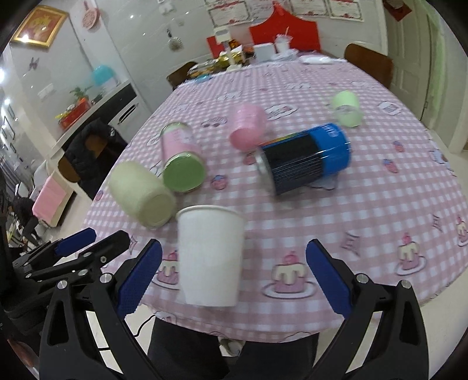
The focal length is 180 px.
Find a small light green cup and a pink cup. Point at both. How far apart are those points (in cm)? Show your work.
Small light green cup: pixel (346, 108), depth ≈ 24.6 cm
Pink cup: pixel (247, 127), depth ≈ 25.8 cm
Offset in the image plane ≈ 18.3 cm
Depth offset = 25.8 - 24.6 = 1.2 cm
Total distance = √(offset in the image plane² + depth offset²) = √(18.3² + 1.2²) = 18.3 cm
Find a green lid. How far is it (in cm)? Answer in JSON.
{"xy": [180, 162], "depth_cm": 23.7}
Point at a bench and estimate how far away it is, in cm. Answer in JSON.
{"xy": [380, 205], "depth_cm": 17.3}
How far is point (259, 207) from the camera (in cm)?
22.7
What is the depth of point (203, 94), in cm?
57.2
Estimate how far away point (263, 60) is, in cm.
72.2
